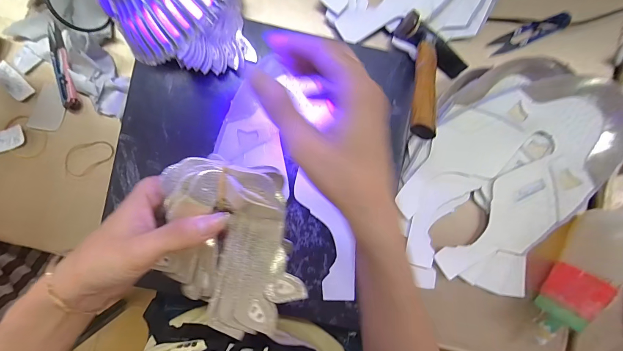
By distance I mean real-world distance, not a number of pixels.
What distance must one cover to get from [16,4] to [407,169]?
0.478 meters

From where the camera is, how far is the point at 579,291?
33.1 cm

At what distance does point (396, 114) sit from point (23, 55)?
43.0 centimetres

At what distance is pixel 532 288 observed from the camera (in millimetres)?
365

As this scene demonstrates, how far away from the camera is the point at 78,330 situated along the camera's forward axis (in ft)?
0.738

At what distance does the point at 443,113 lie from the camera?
1.130 feet

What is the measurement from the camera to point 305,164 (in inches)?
7.61

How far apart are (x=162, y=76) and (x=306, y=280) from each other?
26.9 centimetres

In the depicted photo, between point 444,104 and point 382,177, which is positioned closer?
point 382,177

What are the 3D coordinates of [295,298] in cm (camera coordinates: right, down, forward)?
(-1.3, 9.3, 23.3)

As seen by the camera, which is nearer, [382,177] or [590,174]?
[382,177]

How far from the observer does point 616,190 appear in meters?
0.383

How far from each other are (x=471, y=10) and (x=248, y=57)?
0.264 metres

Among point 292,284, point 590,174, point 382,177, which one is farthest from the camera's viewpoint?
point 590,174

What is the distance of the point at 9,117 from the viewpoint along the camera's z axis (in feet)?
1.078

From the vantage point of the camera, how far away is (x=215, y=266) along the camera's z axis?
213 millimetres

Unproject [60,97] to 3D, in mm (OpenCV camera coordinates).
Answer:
(-283, -88, 330)

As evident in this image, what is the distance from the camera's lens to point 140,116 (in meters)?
0.318

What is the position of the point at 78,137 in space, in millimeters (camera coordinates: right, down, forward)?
(-267, -43, 337)

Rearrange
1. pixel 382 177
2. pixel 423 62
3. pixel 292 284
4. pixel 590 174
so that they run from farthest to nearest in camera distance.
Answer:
pixel 590 174 > pixel 423 62 > pixel 292 284 > pixel 382 177

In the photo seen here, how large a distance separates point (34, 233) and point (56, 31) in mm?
230

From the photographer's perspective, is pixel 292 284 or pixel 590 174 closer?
pixel 292 284

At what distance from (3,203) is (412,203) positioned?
0.460m
